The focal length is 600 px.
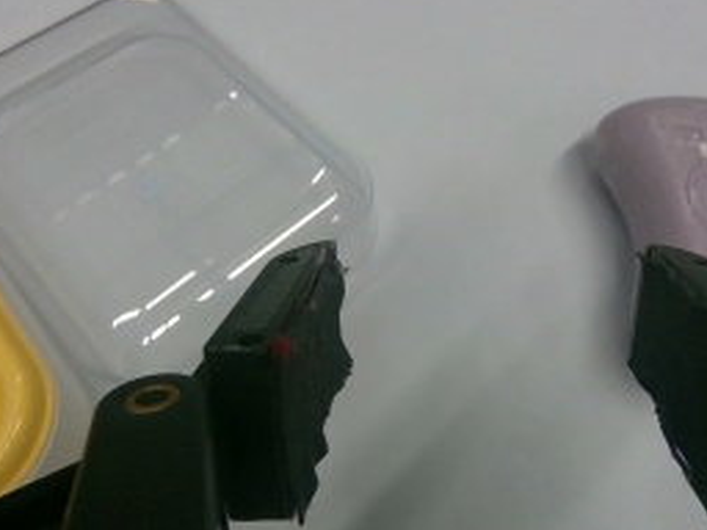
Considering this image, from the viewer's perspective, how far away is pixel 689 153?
0.16m

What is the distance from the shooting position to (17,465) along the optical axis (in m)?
0.14

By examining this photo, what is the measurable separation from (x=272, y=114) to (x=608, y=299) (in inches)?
5.18

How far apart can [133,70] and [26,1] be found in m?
0.06

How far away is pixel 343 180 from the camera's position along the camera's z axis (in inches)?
8.02

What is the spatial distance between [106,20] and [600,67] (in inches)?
7.51

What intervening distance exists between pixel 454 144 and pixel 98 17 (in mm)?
149

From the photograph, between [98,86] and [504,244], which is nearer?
[504,244]

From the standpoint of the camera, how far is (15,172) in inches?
8.53

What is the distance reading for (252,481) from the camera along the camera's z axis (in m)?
0.08

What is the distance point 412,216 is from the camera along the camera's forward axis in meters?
0.20

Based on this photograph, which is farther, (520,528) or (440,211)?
(440,211)

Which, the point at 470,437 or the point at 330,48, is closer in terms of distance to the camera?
the point at 470,437

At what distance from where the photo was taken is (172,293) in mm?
191

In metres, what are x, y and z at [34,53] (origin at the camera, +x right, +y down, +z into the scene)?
(-0.117, -0.079, 0.241)

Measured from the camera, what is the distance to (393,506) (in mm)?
157

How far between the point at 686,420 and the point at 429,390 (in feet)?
0.31

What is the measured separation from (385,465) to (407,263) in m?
0.06

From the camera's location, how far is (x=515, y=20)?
231 millimetres

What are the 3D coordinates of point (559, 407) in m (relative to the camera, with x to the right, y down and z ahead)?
(0.058, 0.040, 0.163)

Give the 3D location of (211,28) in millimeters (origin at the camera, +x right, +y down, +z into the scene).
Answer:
(-54, -91, 240)

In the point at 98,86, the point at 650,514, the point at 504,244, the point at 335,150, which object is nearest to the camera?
the point at 650,514

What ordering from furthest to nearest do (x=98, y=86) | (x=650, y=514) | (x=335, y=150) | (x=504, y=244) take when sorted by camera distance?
(x=98, y=86) > (x=335, y=150) > (x=504, y=244) > (x=650, y=514)
